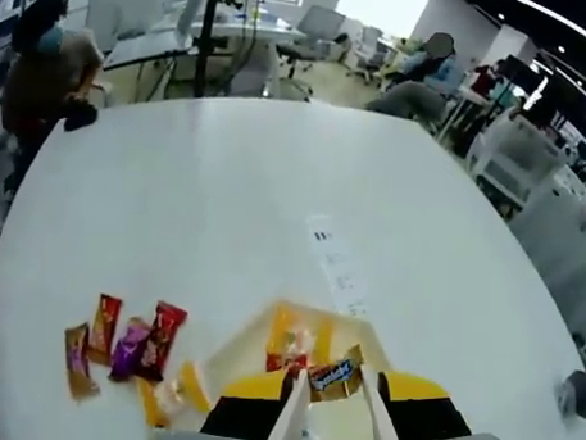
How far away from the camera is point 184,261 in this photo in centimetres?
33.7

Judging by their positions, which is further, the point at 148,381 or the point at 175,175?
the point at 175,175

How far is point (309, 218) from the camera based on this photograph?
43.6cm

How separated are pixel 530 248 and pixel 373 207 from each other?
0.753 meters

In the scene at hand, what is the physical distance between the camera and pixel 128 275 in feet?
0.991

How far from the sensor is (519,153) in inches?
48.50

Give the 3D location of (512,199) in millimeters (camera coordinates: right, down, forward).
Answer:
(1383, -171, 1323)

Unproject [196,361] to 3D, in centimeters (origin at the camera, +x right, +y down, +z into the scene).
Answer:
(-11.1, 14.9, 25.6)

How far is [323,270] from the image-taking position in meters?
0.376

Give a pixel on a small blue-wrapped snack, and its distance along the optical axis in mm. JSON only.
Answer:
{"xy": [334, 376], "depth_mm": 103}

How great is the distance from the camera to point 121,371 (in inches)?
8.32

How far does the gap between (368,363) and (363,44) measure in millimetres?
4444

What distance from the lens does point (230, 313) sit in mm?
304

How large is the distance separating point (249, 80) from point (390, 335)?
2.527 meters

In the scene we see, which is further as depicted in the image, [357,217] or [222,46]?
[222,46]

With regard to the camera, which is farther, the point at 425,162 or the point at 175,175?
the point at 425,162

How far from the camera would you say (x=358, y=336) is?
291 millimetres

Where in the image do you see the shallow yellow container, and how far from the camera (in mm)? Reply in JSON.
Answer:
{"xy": [291, 338], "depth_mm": 279}

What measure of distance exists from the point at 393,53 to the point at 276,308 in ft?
14.300
